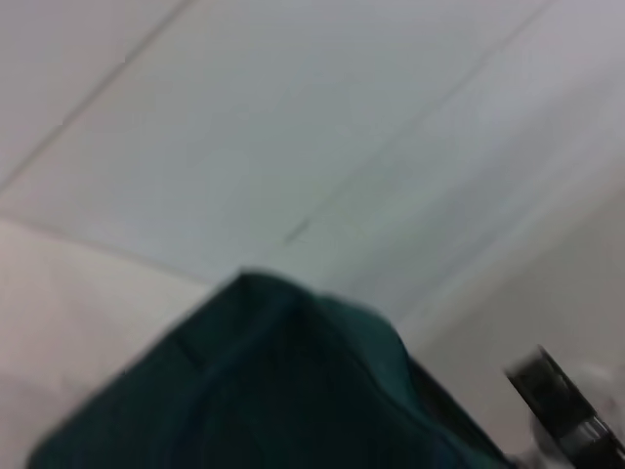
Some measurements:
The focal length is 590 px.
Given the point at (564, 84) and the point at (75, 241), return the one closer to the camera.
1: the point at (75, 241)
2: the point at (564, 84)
1
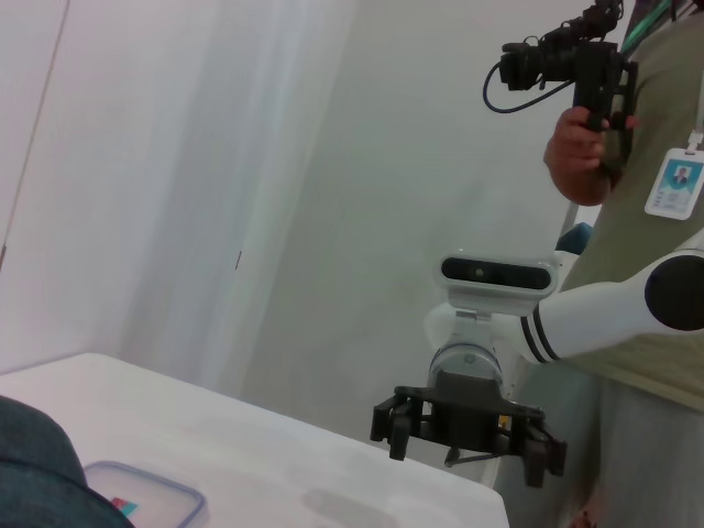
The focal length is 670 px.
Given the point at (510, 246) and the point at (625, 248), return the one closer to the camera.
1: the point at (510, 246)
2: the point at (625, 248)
2
